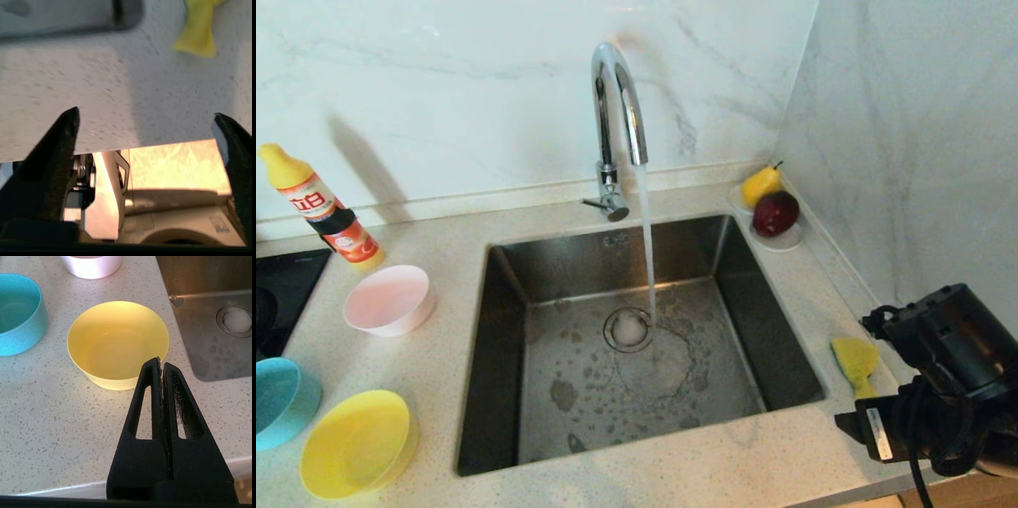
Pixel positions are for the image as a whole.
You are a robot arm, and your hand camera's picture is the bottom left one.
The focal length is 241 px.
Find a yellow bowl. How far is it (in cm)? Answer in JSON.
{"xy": [118, 343], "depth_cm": 33.3}
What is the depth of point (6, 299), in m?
0.359
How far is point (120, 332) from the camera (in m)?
0.342
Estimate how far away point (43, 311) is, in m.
0.326
